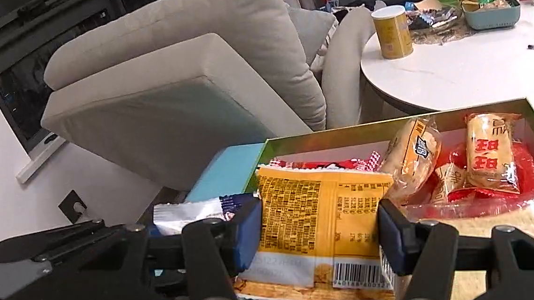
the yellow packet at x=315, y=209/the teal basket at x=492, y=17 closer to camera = yellow packet
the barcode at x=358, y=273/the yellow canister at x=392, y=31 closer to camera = barcode
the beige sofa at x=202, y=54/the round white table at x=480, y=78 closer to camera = beige sofa
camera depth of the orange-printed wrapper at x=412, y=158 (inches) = 10.5
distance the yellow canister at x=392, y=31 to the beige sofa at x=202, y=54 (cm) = 51.1
